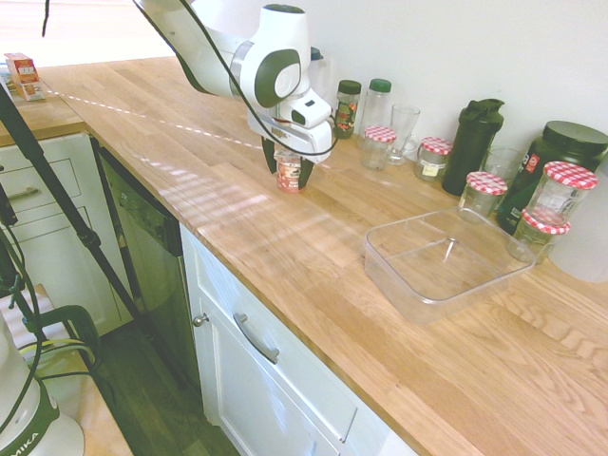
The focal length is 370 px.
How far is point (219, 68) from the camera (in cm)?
56.2
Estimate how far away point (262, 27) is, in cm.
56.2
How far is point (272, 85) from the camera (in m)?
0.552
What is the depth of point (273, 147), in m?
0.807
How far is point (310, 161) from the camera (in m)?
0.756
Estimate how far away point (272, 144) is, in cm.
80.0
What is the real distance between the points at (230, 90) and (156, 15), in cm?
14.4
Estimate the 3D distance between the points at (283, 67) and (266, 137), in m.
0.247
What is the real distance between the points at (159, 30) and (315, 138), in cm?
29.3
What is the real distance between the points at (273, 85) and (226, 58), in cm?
8.0
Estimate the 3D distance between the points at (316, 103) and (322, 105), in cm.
1.1
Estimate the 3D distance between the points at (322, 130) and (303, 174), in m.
0.122
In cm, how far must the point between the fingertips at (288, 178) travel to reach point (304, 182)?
5.2
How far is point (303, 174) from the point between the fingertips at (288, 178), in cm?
7.0
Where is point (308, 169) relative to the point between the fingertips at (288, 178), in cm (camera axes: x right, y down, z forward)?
4.4, -0.9, -6.2
